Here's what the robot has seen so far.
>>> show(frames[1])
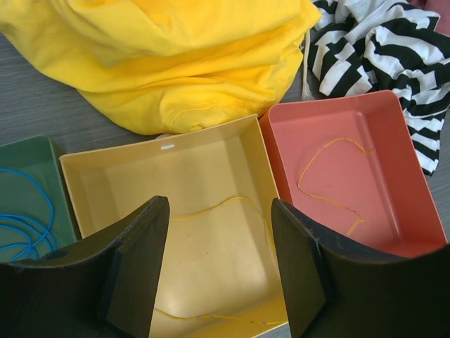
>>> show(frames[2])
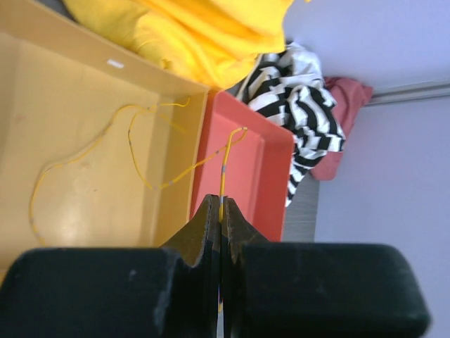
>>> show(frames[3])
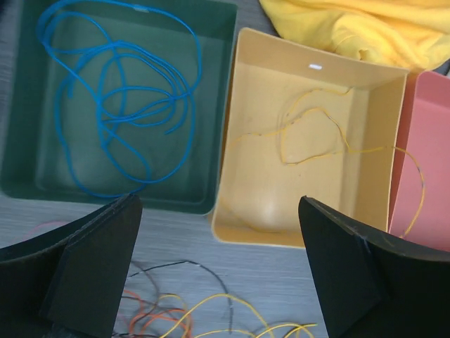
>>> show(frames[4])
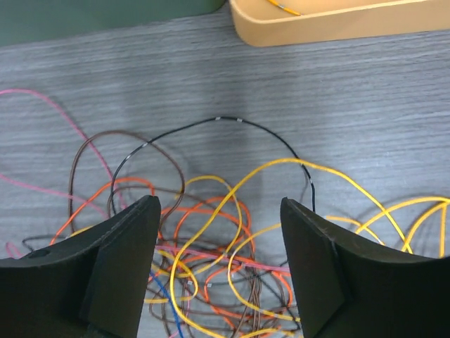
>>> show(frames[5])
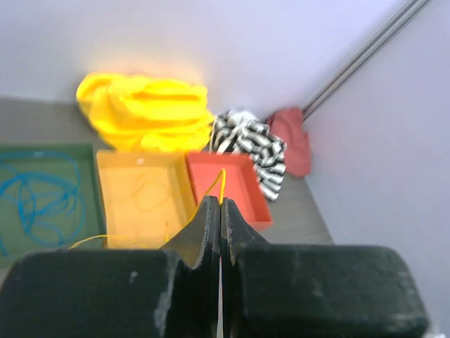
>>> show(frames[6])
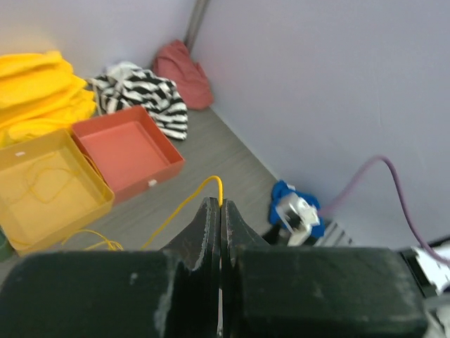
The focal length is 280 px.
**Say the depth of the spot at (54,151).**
60.8 cm.

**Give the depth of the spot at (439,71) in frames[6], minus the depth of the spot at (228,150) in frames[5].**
-22.6 cm.

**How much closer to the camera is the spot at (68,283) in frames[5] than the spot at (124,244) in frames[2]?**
26.4 cm.

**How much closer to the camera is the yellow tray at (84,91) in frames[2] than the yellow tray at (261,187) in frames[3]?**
5.7 cm.

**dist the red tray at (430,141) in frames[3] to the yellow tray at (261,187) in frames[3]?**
23.8 cm.

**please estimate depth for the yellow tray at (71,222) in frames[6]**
49.4 cm.

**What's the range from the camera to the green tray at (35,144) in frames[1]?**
23.1 cm.

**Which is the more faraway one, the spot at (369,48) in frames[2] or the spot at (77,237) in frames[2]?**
The spot at (369,48) in frames[2].

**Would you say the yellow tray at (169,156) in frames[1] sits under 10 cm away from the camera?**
Nope.

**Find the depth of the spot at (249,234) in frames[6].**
9.2 cm.

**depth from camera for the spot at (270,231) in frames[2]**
43.1 cm.

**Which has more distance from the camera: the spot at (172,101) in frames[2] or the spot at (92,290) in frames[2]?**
The spot at (172,101) in frames[2].

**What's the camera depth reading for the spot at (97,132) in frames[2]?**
27.2 cm.

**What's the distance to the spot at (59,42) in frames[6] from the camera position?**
62.2 cm.

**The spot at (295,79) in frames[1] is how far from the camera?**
37.4 cm.

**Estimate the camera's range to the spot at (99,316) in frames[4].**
7.6 cm.

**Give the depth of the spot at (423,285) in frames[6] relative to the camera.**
36.6 cm.

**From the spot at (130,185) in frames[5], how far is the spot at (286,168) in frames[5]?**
46.7 cm.

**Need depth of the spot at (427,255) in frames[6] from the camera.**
39.0 cm.

